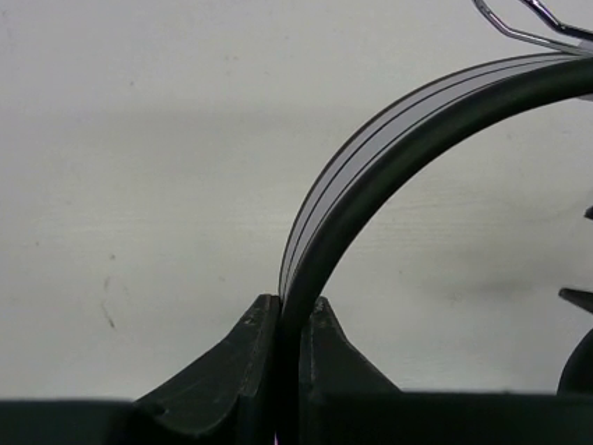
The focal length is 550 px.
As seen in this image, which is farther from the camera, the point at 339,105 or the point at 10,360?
the point at 339,105

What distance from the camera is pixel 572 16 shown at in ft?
1.833

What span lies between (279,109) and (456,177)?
17.7 cm

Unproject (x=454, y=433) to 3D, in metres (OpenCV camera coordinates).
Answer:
(0.010, 0.013, 0.032)

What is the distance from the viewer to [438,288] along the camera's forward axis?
1.604ft

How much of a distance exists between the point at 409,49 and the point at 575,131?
0.186m

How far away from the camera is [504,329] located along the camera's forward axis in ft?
1.608

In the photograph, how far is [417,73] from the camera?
20.66 inches

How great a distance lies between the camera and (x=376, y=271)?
48.4 cm

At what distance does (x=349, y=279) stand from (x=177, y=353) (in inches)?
6.25

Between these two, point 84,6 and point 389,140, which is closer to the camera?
point 389,140

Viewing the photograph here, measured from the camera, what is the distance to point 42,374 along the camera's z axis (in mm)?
433

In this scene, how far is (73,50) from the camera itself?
1.589 ft

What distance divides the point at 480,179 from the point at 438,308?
13.1cm

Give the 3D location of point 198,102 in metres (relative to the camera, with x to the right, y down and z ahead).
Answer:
(-0.086, -0.106, 0.491)

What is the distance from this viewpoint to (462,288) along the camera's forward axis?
0.492 meters

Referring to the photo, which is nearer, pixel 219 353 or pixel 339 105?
pixel 219 353

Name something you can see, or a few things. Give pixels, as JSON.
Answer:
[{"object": "band", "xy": [422, 115]}]
